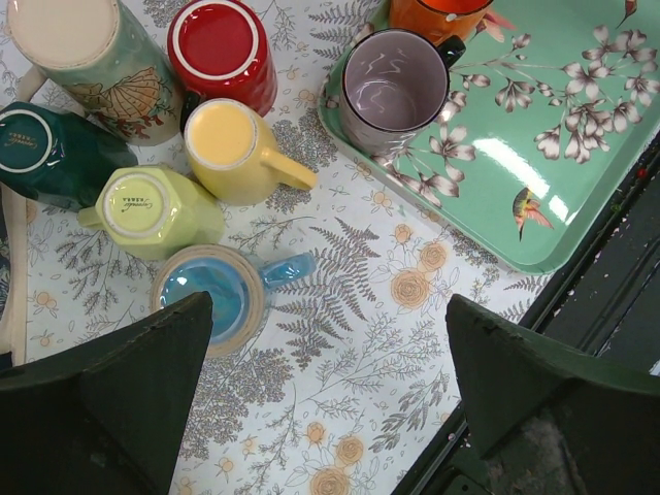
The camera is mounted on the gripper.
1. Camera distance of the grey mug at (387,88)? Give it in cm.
Depth: 40.6 cm.
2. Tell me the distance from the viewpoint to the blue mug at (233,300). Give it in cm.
Roughly 28.8 cm.
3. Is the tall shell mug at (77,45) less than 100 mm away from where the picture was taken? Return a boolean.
False
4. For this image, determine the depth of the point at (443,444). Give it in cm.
It's 41.1 cm away.
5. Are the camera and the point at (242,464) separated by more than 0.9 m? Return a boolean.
False
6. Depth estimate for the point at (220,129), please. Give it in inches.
The depth is 12.1 in.
